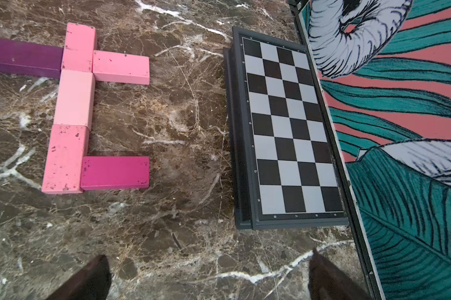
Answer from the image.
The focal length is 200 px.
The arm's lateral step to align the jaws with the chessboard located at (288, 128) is 10.0cm right.
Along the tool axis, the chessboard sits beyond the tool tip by 17.4cm.
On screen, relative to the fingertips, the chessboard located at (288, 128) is higher.
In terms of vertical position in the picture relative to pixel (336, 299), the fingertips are further up.
